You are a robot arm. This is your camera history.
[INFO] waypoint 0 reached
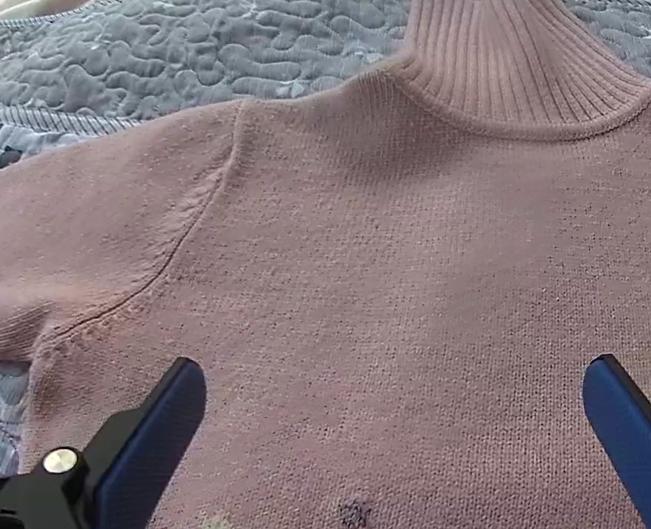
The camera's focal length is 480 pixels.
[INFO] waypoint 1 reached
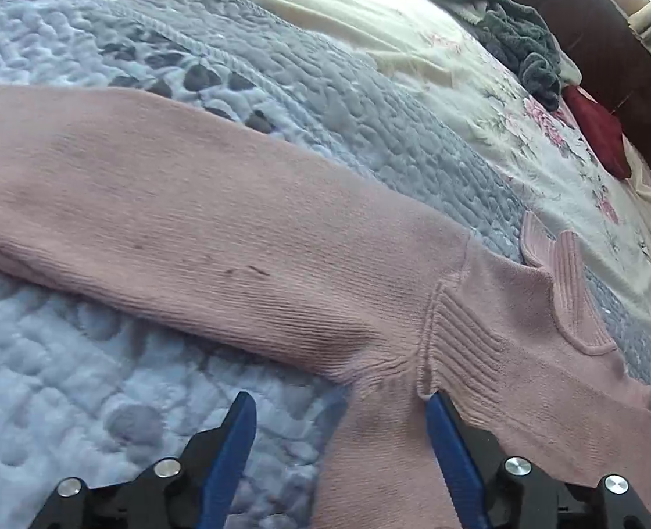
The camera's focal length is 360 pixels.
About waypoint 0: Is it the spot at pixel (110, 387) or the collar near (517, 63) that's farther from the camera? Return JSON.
{"estimate": "collar near (517, 63)"}

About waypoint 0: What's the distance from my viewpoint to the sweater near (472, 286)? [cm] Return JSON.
{"estimate_cm": 19.6}

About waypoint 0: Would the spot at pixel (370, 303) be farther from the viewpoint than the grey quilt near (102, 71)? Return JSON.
{"estimate": false}

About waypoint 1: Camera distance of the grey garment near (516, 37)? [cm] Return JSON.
{"estimate_cm": 73.2}

